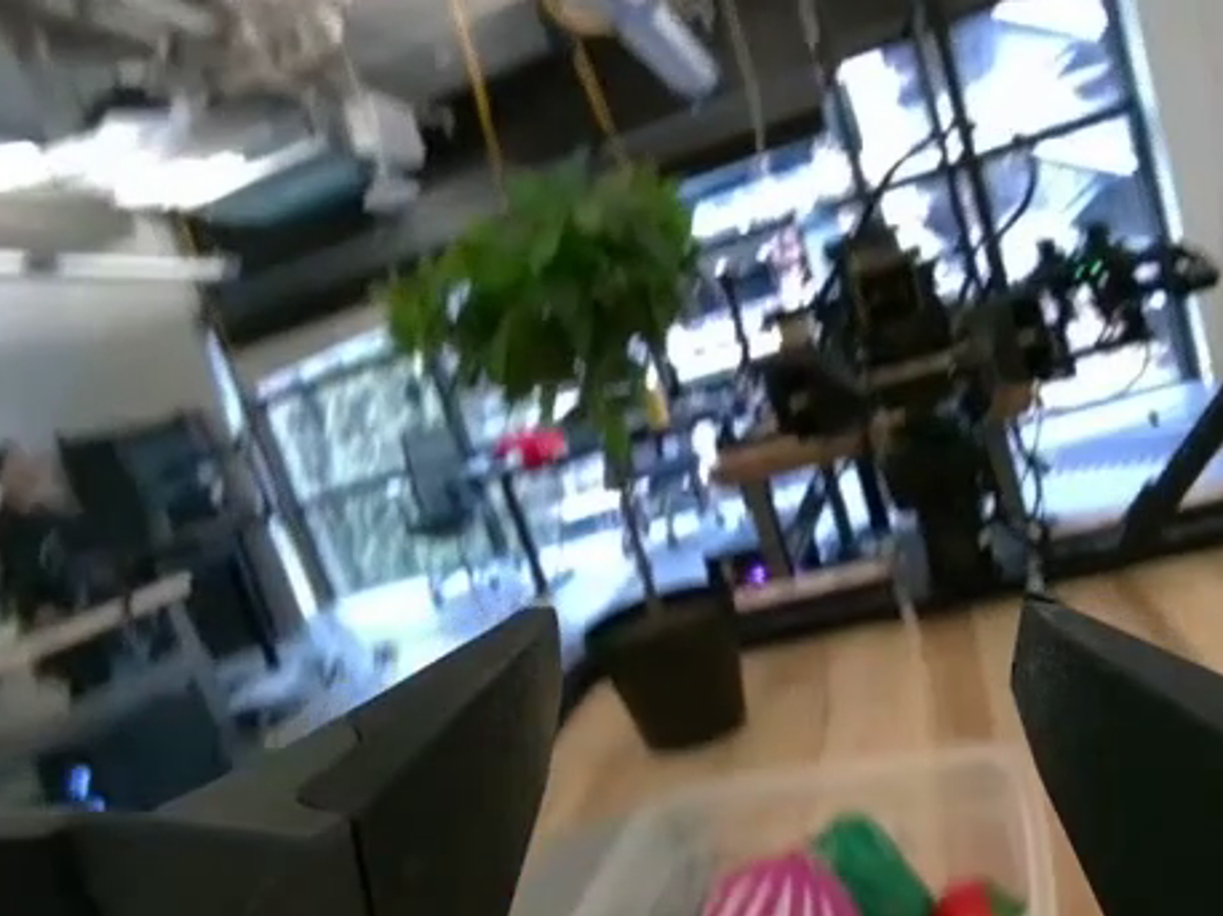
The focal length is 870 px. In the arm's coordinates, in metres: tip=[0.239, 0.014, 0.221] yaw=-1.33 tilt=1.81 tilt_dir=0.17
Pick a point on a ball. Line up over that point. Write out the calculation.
Ball: pixel (778, 909)
Going straight down, the gripper lands: below the picture
Gap right in the picture ≈ -0.022 m
Gap up in the picture ≈ 0.165 m
Picture right, in the arm's axes = (cos(yaw), sin(yaw)) = (cos(-1.33), sin(-1.33)) = (0.238, -0.971)
Picture up, in the arm's axes = (-sin(yaw), cos(yaw)) = (0.971, 0.238)
Move = gap right × picture right + gap up × picture up = -0.022 × (0.238, -0.971) + 0.165 × (0.971, 0.238) = (0.155, 0.061) m
Goal = tip + move = (0.239, 0.014) + (0.155, 0.061) = (0.394, 0.075) m
Length of the move = √(0.155² + 0.061²) = 0.167 m
Lined up to begin with (within 0.02 m)? 0.167 ≥ 0.02, so no
